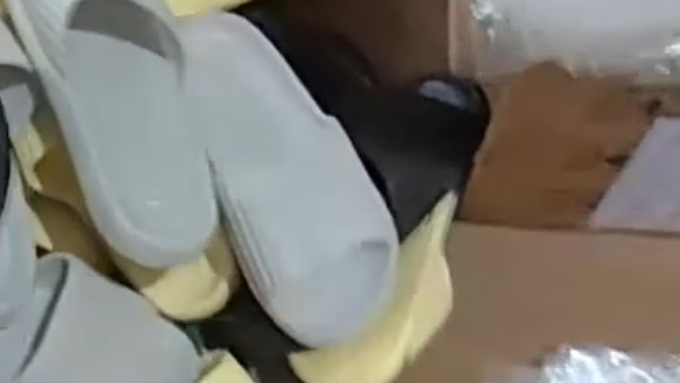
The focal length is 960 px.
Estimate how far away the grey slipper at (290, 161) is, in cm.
68.1
